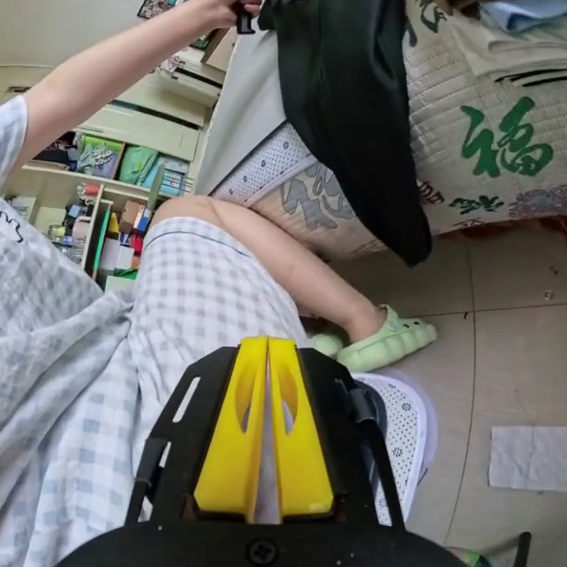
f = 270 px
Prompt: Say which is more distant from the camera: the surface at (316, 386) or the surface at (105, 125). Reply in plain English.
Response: Of the pair the surface at (316, 386) and the surface at (105, 125), the one farther out is the surface at (105, 125).

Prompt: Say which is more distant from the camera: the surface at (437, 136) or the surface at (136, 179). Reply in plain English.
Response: Of the pair the surface at (437, 136) and the surface at (136, 179), the one farther out is the surface at (136, 179).

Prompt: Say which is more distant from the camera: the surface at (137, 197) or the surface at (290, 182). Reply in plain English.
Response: Of the pair the surface at (137, 197) and the surface at (290, 182), the one farther out is the surface at (137, 197).

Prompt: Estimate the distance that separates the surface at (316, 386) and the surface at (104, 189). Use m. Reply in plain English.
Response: The vector from the surface at (316, 386) to the surface at (104, 189) has a length of 2.86 m.

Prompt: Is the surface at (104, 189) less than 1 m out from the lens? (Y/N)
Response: N.

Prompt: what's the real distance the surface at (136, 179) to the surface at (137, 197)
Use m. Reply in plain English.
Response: In the real scene, the surface at (136, 179) and the surface at (137, 197) are separated by 0.24 m, point to point.

